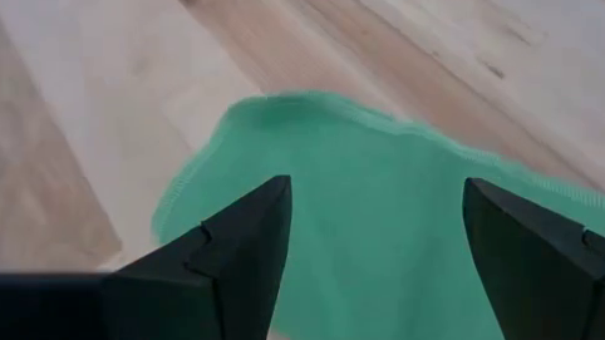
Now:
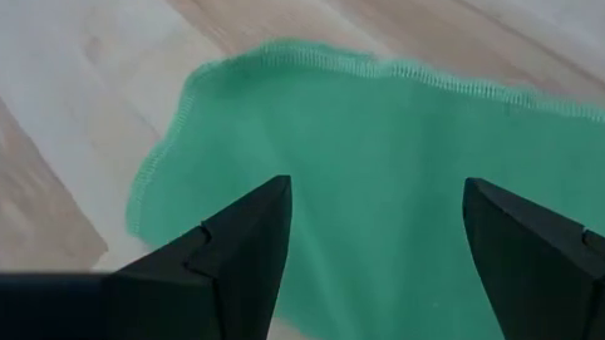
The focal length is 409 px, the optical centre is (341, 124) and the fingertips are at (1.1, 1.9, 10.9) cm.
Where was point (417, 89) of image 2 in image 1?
[427, 148]
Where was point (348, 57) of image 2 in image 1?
[371, 113]
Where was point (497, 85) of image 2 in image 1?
[495, 157]
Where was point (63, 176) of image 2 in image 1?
[90, 175]
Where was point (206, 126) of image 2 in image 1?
[238, 148]
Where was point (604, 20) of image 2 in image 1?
[580, 123]
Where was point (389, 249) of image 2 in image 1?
[390, 275]
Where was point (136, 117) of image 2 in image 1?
[173, 132]
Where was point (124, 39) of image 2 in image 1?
[173, 67]
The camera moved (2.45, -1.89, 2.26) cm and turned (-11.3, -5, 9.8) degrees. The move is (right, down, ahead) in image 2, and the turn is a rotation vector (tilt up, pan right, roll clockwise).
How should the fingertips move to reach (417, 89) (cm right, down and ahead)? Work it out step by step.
In image 1: (427, 148)
Lens distortion: small
Corrected for the turn = (427, 148) rotated by (11.3, 5, -9.8) degrees = (462, 48)
Shift in x = 462 - 417 = 45 px
Pixels from centre = 462 - 341 = 121 px
Depth = (focal length * move right - pixels from centre * move ahead) / shift = (409 * 2.45 - 121 * 2.26) / 45 = (1002.05 - 273.46) / 45 = 728.59 / 45 = 16.2 cm
Right of the camera = (x - centre x) * depth / focal length = (417 - 341) * 16.2 / 409 = 3.0 cm
Down from the camera = (y - centre y) * depth / focal length = (89 - 124) * 16.2 / 409 = -1.4 cm
From the fingertips = (right, down, depth) - fingertips = (3.0, -1.4, 16.2) - (1.1, 1.9, 10.9) = (1.9, -3.3, 5.3) cm
Between the fingers? no
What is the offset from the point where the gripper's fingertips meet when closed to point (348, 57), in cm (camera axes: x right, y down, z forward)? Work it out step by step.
In image 1: (371, 113)
Lens distortion: small
Corrected for the turn = (371, 113) rotated by (11.3, 5, -9.8) degrees = (399, 22)
Shift in x = 399 - 348 = 51 px
Pixels from centre = 399 - 341 = 58 px
Depth = (focal length * move right - pixels from centre * move ahead) / shift = (409 * 2.45 - 58 * 2.26) / 51 = (1002.05 - 131.08) / 51 = 870.97 / 51 = 17.1 cm
Right of the camera = (x - centre x) * depth / focal length = (348 - 341) * 17.1 / 409 = 0.3 cm
Down from the camera = (y - centre y) * depth / focal length = (57 - 124) * 17.1 / 409 = -2.8 cm
From the fingertips = (right, down, depth) - fingertips = (0.3, -2.8, 17.1) - (1.1, 1.9, 10.9) = (-0.8, -4.7, 6.2) cm
Between the fingers? no
